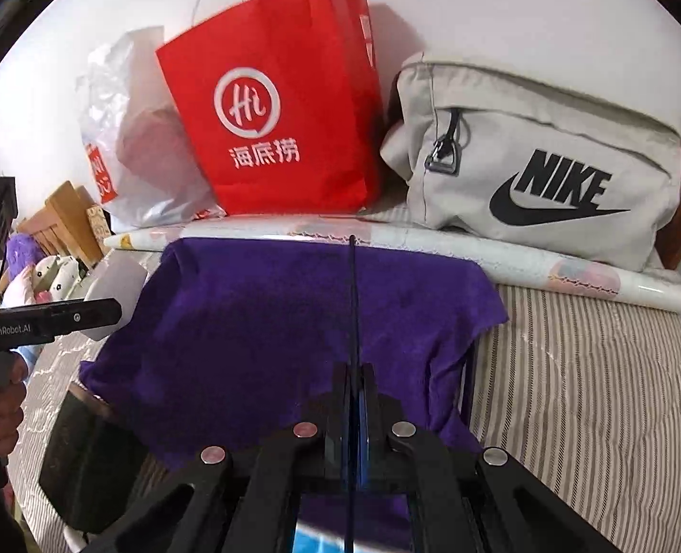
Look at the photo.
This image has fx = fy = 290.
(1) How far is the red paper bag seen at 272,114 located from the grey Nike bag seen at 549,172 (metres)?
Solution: 0.271m
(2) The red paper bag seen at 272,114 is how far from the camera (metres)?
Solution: 0.271m
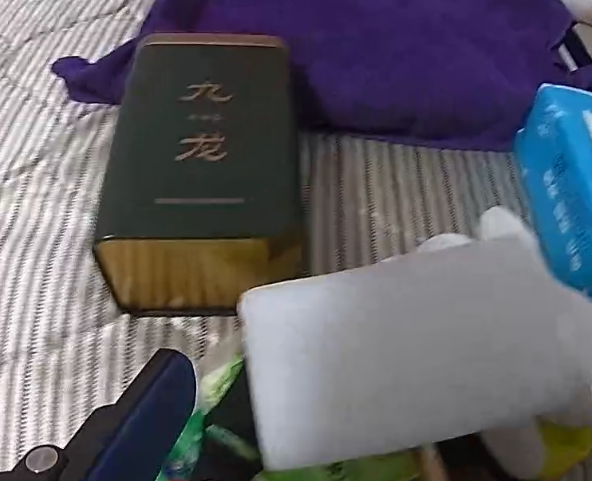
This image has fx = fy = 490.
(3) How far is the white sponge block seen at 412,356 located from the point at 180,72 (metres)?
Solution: 0.159m
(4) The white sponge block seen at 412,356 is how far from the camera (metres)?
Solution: 0.117m
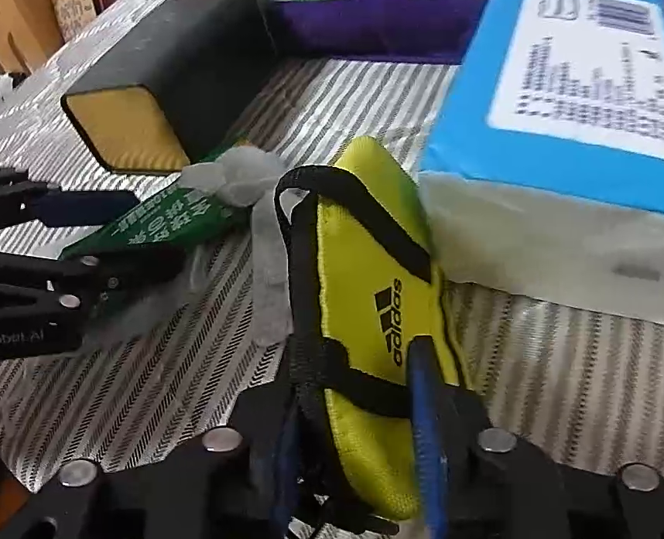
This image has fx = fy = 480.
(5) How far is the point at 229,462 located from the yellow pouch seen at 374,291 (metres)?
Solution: 0.061m
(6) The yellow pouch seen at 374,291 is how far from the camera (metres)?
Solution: 0.123m
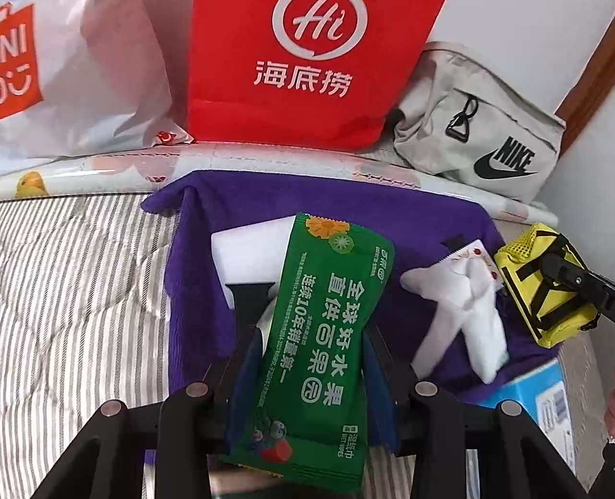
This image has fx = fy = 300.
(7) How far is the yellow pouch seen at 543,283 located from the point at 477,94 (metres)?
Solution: 0.243m
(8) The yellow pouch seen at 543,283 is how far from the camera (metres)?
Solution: 0.195m
